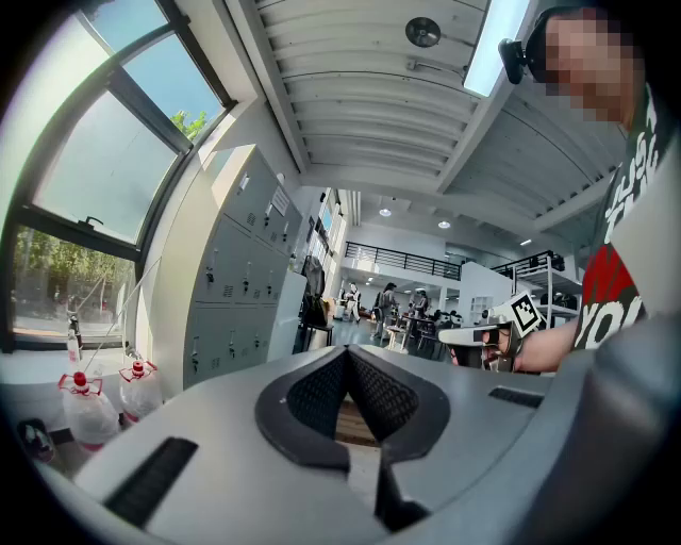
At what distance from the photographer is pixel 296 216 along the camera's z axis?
57.01 inches

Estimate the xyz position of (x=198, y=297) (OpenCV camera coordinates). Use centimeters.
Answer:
(-68.5, 12.8, 61.3)

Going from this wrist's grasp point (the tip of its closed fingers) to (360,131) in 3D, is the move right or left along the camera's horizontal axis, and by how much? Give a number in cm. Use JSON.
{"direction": "right", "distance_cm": 19.6}

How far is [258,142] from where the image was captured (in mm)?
1170

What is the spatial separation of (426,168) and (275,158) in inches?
73.49

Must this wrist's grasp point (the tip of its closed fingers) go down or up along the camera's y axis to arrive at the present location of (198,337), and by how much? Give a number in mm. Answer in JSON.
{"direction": "down", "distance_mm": 289}

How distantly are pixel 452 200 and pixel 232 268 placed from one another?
2572 mm

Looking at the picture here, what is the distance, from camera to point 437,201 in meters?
1.940

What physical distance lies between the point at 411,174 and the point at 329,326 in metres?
2.422

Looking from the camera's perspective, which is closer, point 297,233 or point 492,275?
point 297,233

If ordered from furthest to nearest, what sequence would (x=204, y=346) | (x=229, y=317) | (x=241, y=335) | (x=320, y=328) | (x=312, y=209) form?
(x=312, y=209) → (x=320, y=328) → (x=241, y=335) → (x=229, y=317) → (x=204, y=346)

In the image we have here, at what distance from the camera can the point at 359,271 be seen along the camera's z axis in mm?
5040

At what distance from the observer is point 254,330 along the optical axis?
1.132 meters

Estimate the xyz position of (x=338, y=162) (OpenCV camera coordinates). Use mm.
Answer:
(-44, -1534, 2019)

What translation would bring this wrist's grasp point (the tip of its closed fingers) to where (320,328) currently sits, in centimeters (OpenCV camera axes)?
(-28.8, 71.0, 193.4)

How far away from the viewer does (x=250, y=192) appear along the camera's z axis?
810 mm

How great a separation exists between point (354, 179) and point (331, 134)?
645 millimetres

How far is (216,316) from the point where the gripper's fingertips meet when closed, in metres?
0.964

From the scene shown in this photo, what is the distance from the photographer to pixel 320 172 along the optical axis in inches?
81.86

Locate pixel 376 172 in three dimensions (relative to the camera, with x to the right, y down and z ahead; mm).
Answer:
(466, -1340, 1977)

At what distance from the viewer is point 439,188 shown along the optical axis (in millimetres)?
1789

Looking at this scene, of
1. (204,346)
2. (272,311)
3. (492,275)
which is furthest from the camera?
(492,275)

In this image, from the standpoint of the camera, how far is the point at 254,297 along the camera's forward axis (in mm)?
1079

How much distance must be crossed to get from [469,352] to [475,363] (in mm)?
27

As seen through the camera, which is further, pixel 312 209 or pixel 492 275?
pixel 492 275

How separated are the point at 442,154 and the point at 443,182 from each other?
0.343 metres

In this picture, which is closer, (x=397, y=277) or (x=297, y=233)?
(x=297, y=233)
